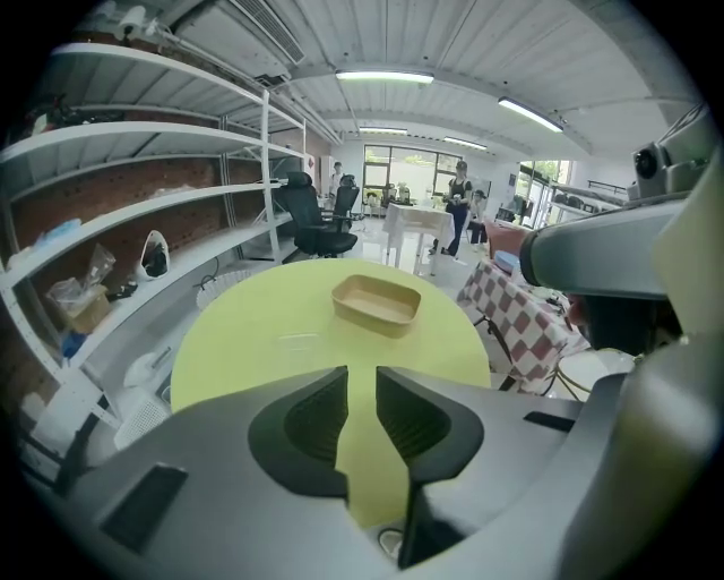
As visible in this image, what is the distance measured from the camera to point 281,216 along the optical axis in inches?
81.61

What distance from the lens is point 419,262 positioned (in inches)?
100.12

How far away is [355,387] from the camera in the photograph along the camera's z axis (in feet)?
0.711

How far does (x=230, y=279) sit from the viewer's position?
1.110m

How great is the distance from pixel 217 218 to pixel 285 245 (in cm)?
105.1

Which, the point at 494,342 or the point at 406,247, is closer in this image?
the point at 494,342

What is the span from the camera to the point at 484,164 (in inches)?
178.31

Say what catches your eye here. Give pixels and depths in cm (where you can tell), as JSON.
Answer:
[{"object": "office chair", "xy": [317, 221], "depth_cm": 182.1}, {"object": "tray", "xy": [377, 304], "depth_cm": 37.2}, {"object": "person", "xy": [460, 209]}, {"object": "table", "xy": [244, 334], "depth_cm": 27.8}]

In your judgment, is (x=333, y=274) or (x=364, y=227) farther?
(x=364, y=227)

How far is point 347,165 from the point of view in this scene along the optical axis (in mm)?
5026

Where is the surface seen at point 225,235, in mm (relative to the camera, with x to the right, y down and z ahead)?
(-1330, -489, 1377)

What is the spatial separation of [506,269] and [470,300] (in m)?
0.307

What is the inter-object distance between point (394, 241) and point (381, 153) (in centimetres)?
473.5

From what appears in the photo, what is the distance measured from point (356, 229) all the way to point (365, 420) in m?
4.264

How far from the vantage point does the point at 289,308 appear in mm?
349

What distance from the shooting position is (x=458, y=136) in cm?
361.1

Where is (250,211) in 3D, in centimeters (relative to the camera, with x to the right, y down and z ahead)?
(-156.5, -103.8, 204.9)

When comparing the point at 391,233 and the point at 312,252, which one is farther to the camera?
the point at 391,233
